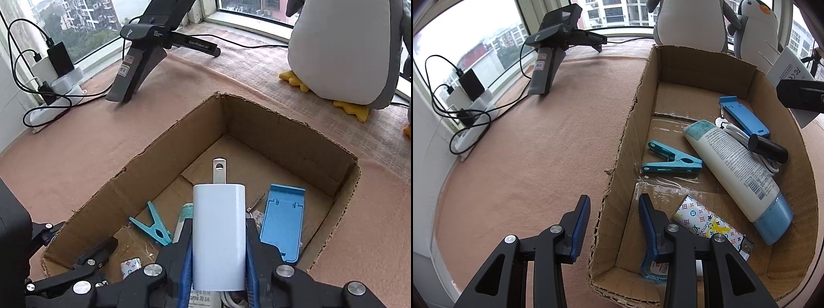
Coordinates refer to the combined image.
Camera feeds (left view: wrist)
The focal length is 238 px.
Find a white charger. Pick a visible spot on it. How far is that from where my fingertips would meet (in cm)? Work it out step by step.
Where the fingertips would meet: pixel (217, 231), depth ~ 12.9 cm
White charger: pixel (218, 235), depth ~ 9.7 cm
Ahead = object depth - fingertip depth = 9.7 - 12.9 = -3.2 cm
Right of the fingertips ~ 0.0 cm
Down from the fingertips ~ -0.7 cm
Straight-line distance = sqrt(ahead**2 + right**2 + down**2) = sqrt((-3.2)**2 + 0.0**2 + (-0.7)**2) = 3.3 cm
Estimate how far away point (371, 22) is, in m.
0.190
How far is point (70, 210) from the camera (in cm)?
25.9
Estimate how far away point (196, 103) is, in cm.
33.4
